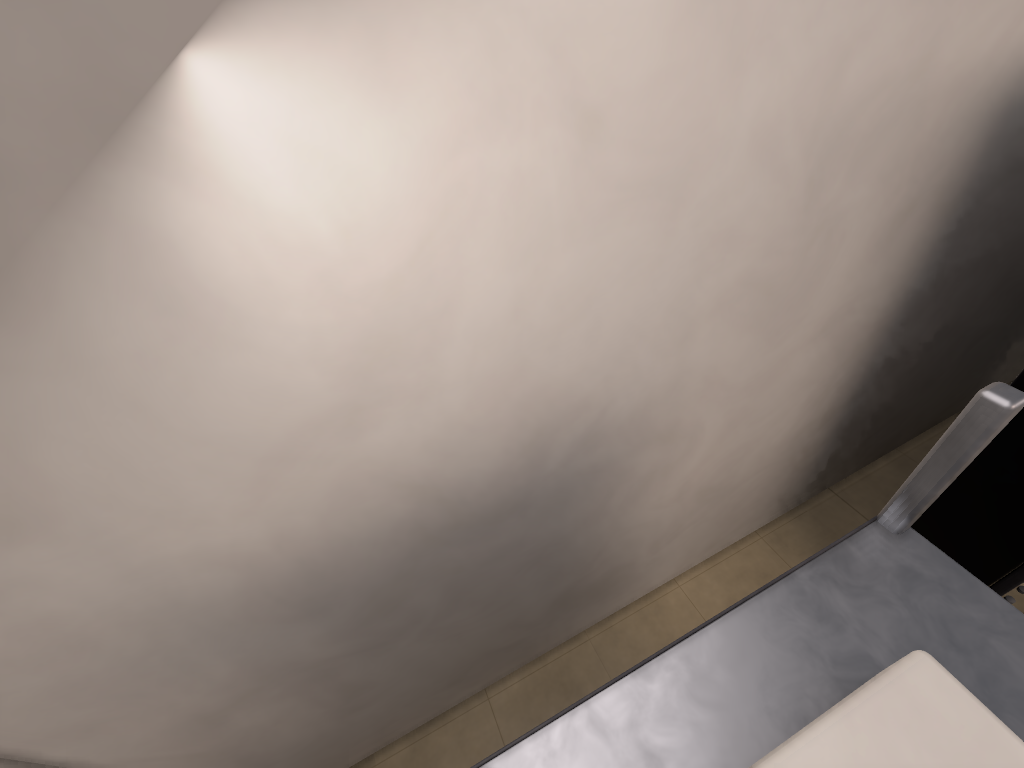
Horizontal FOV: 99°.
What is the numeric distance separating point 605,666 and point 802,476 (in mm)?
1485

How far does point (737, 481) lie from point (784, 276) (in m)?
1.14

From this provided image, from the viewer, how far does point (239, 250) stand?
25.78 inches

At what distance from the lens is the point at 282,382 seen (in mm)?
808

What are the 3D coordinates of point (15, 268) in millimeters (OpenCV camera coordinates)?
(-637, -148, 562)

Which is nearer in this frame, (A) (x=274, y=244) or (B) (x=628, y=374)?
(A) (x=274, y=244)

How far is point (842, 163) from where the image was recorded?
3.576 feet

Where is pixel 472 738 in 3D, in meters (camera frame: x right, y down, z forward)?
(-0.193, 1.735, 2.142)

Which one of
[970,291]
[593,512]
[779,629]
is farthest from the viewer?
[970,291]

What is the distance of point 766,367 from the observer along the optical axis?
5.040ft

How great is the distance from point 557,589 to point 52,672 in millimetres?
1567

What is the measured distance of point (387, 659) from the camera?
5.359 feet

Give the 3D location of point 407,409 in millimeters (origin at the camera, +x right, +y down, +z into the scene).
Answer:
(-231, 56, 969)

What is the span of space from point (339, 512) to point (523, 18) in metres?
1.04

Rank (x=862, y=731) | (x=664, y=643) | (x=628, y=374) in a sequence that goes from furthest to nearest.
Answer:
1. (x=664, y=643)
2. (x=628, y=374)
3. (x=862, y=731)

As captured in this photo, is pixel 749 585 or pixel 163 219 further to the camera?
pixel 749 585

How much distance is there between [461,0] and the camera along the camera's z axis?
1.941 ft

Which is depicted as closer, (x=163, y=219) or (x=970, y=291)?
(x=163, y=219)

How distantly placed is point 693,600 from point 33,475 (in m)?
2.70

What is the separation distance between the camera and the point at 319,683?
5.003ft

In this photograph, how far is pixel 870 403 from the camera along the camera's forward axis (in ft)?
7.21

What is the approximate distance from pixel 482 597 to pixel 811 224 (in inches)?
63.62

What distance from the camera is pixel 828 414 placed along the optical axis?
2046 mm
